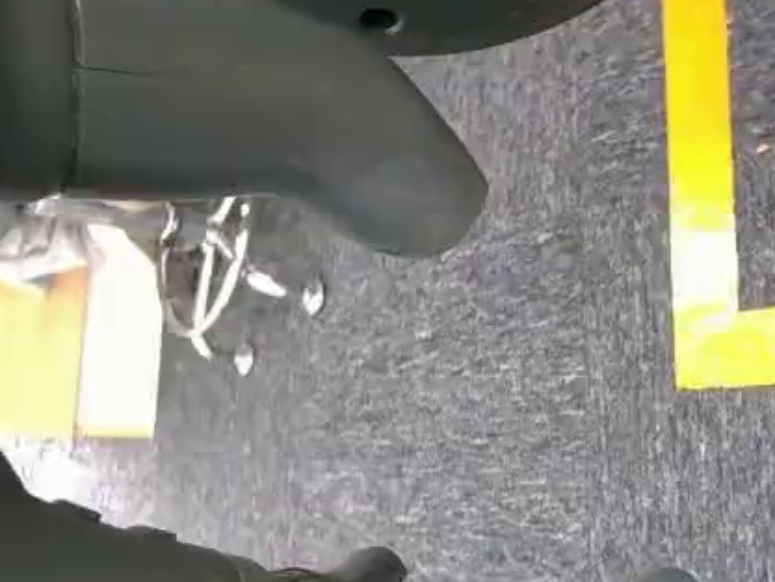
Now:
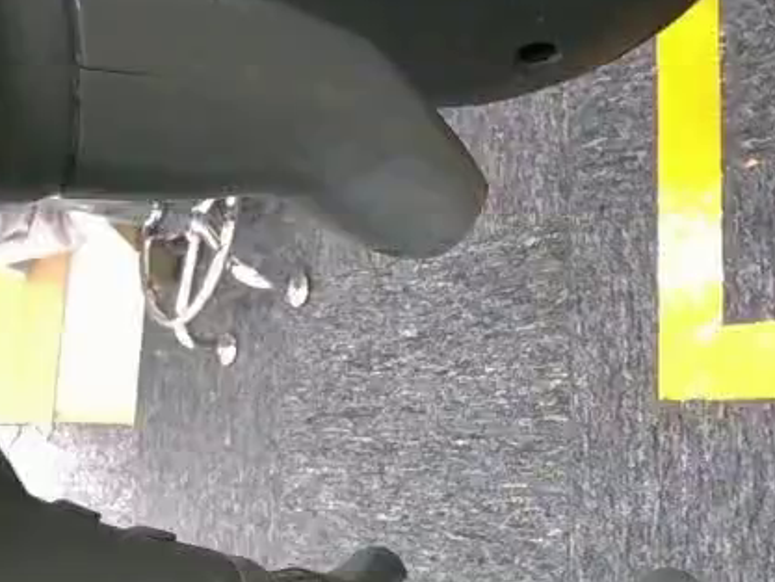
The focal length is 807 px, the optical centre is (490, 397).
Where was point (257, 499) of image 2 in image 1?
[277, 506]
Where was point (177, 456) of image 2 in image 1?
[197, 467]
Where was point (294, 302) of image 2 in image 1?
[310, 309]
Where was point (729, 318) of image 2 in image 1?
[744, 304]
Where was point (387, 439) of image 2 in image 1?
[405, 441]
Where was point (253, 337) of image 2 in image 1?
[270, 345]
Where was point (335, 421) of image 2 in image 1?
[353, 425]
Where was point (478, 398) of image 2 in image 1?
[494, 396]
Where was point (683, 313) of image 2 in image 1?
[697, 301]
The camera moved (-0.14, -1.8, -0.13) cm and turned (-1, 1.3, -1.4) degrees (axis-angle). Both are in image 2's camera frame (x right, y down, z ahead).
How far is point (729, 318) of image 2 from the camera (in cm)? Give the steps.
Match in image 1: (744, 304)
Lens distortion: small
Without the rotation = (744, 304) rotated by (1, -1.3, 1.4) degrees = (727, 296)
Shift in y = 296 - 318 = -22 px
Pixels from centre = 296 - 397 = -101 px
Depth = (focal length * move down - pixels from centre * move ahead) / shift = (807 * (-1.8) - (-101) * (-0.13)) / (-22) = (-1452.6 - 13.13) / (-22) = -1465.73 / (-22) = 66.6 cm
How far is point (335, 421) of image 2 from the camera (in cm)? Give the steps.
Match in image 1: (353, 425)
Lens distortion: small
Without the rotation = (353, 425) rotated by (1, -1.3, 1.4) degrees = (334, 407)
Shift in y = 407 - 421 = -14 px
Pixels from centre = 407 - 397 = 10 px
Depth = (focal length * move down - pixels from centre * move ahead) / shift = (807 * (-1.8) - 10 * (-0.13)) / (-14) = (-1452.6 - (-1.3)) / (-14) = -1451.3 / (-14) = 103.7 cm
